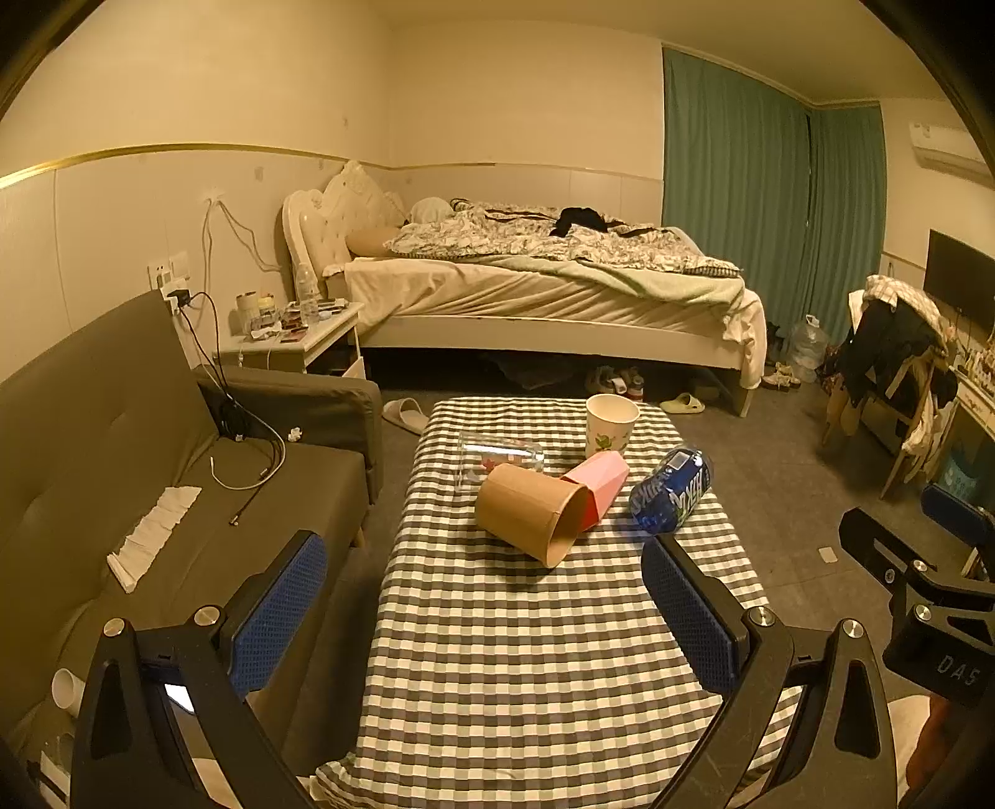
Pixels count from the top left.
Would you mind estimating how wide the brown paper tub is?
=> 7.4 cm
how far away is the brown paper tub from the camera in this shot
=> 33.2 cm
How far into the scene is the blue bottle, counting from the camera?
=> 36.3 cm
